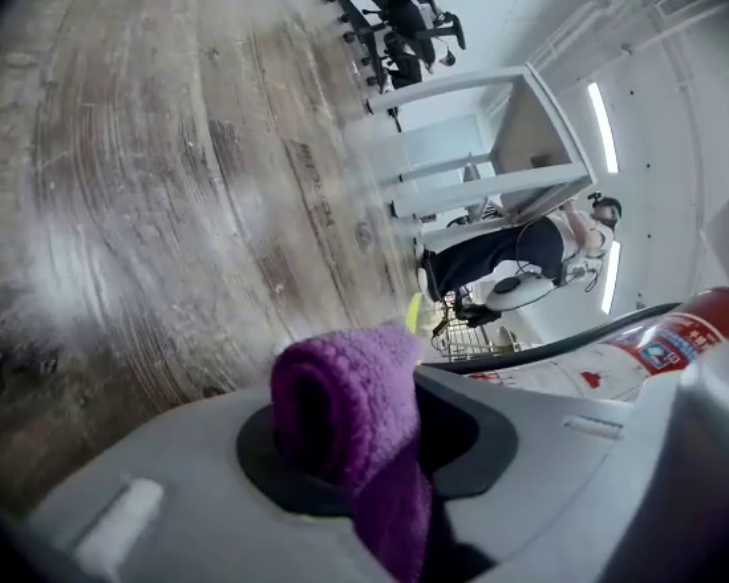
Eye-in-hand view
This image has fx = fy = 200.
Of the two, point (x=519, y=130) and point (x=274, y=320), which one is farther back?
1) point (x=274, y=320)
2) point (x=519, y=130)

2

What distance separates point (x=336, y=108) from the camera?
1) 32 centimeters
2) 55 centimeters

1

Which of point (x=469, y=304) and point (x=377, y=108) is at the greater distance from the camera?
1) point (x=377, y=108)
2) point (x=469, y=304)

2

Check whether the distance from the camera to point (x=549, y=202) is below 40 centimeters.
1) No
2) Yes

1

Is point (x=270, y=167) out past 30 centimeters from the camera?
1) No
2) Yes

1

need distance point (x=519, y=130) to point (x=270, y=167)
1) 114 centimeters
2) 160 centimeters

1

